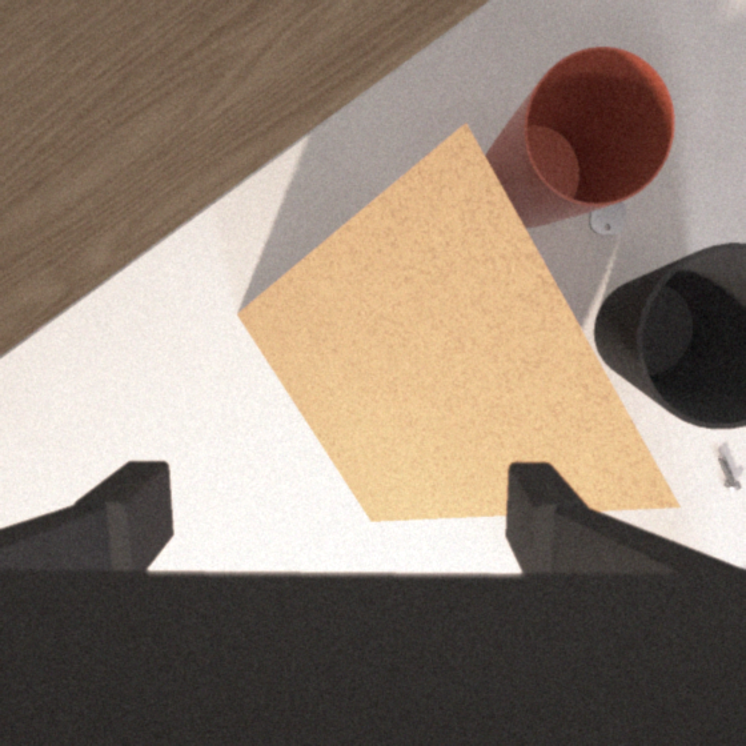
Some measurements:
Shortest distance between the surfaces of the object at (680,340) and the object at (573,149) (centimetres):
4.1 cm
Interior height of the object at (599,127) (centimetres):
9.5 cm
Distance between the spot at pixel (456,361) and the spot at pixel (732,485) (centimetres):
24.0 cm
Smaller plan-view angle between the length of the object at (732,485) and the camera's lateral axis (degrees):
65 deg
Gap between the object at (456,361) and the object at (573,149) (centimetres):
3.4 cm
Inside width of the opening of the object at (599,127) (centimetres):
6.3 cm
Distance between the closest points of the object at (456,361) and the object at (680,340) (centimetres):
3.7 cm
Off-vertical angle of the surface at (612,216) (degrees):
89 deg
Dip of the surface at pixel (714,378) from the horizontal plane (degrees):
80 deg
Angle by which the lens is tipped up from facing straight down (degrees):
8 deg
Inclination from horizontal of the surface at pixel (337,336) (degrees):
50 deg
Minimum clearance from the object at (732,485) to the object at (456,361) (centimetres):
11.5 cm
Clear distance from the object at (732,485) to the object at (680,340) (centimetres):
6.3 cm
